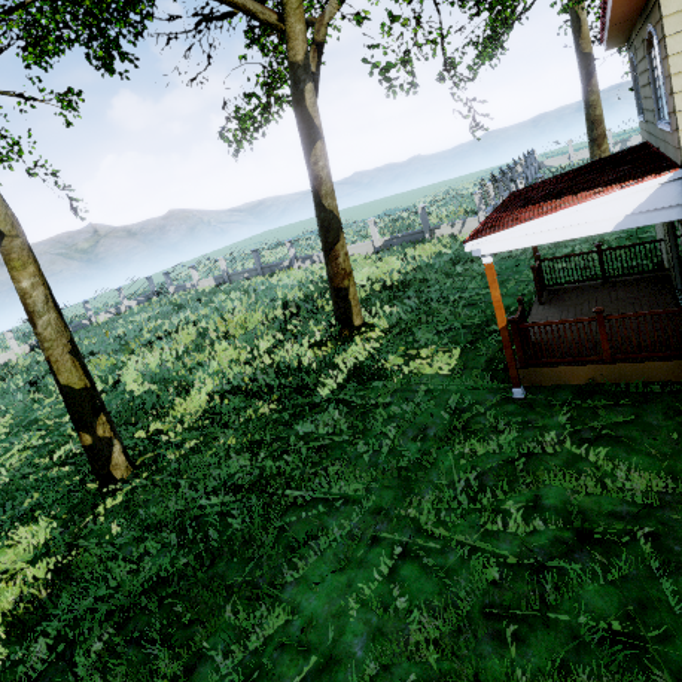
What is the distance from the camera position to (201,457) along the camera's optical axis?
10.5m

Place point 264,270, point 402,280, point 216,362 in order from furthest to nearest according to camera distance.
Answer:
1. point 264,270
2. point 402,280
3. point 216,362

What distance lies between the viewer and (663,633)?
5.01m

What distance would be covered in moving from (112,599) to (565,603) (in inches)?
234

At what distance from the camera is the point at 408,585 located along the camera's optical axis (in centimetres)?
621

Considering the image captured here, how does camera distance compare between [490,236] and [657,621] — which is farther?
[490,236]

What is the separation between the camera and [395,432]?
9.42 metres

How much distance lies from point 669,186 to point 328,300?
14.1 metres

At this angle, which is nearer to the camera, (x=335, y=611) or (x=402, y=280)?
(x=335, y=611)

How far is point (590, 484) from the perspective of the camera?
6.84 meters

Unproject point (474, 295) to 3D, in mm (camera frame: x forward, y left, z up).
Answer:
(16332, -4410, 1606)

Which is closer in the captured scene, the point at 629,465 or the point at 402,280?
the point at 629,465

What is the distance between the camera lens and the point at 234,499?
8918 mm

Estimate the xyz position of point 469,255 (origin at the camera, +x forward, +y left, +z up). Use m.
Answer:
(21.75, -5.74, 3.96)

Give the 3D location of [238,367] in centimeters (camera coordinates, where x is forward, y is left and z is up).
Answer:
(1510, 329, -77)

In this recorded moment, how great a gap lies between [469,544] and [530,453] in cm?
207

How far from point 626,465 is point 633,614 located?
2401mm

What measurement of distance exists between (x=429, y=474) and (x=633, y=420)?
328 centimetres

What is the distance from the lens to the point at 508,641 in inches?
208

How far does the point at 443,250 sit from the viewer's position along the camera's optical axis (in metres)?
24.1

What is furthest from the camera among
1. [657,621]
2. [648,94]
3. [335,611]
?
[648,94]

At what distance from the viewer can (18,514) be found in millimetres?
10654

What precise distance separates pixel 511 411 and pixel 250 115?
1516cm
